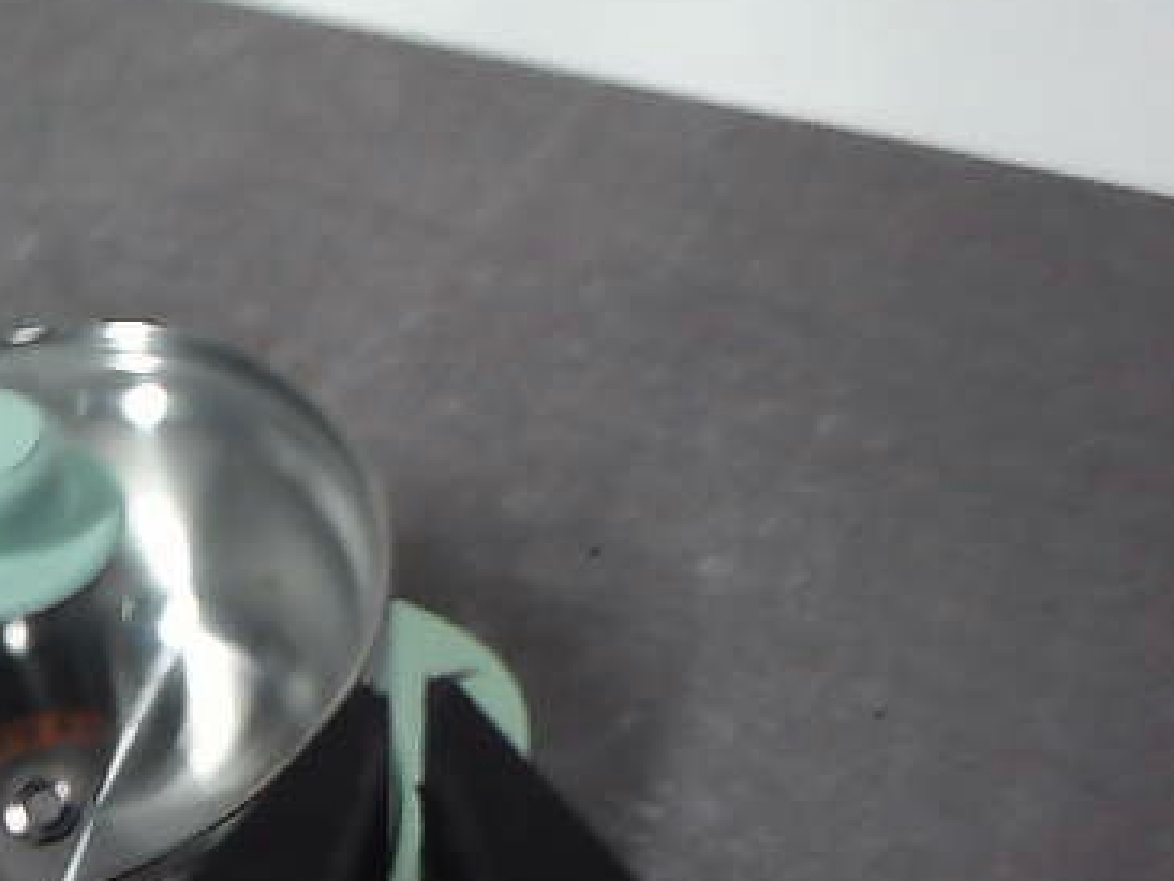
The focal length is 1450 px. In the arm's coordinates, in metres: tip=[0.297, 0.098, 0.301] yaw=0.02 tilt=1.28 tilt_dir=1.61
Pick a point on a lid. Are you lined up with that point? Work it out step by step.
Lid: pixel (4, 622)
Where the gripper would land, going straight down: below the image
Offset right in the image ≈ -0.088 m
Offset up in the image ≈ 0.121 m
Image right, in the arm's axes = (cos(yaw), sin(yaw)) = (cos(0.02), sin(0.02)) = (1.000, 0.020)
Image up, in the arm's axes = (-sin(yaw), cos(yaw)) = (-0.020, 1.000)
Move = offset right × image right + offset up × image up = -0.088 × (1.000, 0.020) + 0.121 × (-0.020, 1.000) = (-0.090, 0.119) m
Goal = tip + move = (0.297, 0.098) + (-0.090, 0.119) = (0.207, 0.217) m
Length of the move = √((-0.090)² + 0.119²) = 0.149 m
Lined up (within 0.02 m)? 0.149 ≥ 0.02, so no
